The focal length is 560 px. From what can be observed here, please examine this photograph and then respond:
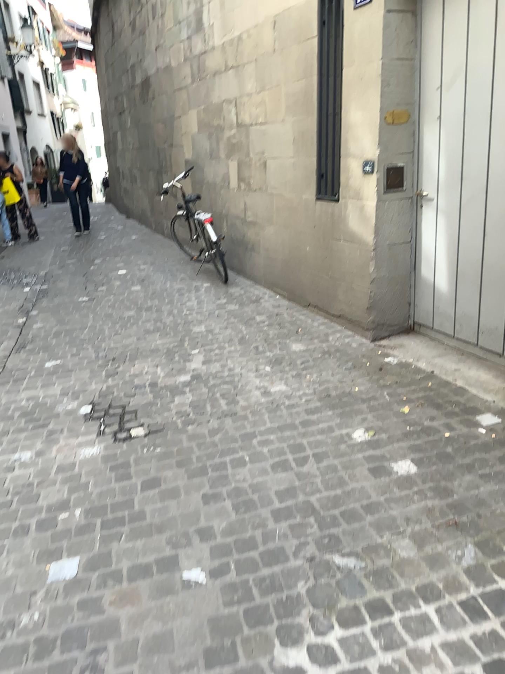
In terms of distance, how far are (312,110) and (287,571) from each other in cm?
347

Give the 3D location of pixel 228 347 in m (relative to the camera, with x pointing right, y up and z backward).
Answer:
(-0.17, -0.13, -4.17)

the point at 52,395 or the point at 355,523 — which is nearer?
the point at 355,523

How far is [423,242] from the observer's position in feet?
12.7

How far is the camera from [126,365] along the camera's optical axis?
158 inches

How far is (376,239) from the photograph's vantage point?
382 cm

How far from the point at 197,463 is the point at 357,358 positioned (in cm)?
153

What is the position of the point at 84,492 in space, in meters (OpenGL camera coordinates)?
(-0.77, -0.75, -2.58)

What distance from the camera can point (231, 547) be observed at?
6.98 ft

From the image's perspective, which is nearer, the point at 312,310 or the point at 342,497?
the point at 342,497

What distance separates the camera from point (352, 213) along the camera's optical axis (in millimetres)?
3996

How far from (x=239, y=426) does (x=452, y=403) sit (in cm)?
117

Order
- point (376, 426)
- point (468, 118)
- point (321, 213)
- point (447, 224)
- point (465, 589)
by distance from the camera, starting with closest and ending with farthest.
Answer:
point (465, 589), point (376, 426), point (468, 118), point (447, 224), point (321, 213)

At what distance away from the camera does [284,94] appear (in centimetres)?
463

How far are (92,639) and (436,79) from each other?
3434 millimetres

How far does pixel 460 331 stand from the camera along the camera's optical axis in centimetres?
365

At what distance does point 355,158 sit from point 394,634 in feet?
10.0

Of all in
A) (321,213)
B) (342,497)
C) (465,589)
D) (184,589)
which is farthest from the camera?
(321,213)

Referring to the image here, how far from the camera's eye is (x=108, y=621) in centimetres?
184

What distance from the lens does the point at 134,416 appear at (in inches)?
128

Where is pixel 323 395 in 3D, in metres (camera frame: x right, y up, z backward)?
(0.43, -0.38, -3.30)

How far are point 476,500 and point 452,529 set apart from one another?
8.6 inches

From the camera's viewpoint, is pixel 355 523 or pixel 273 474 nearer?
pixel 355 523
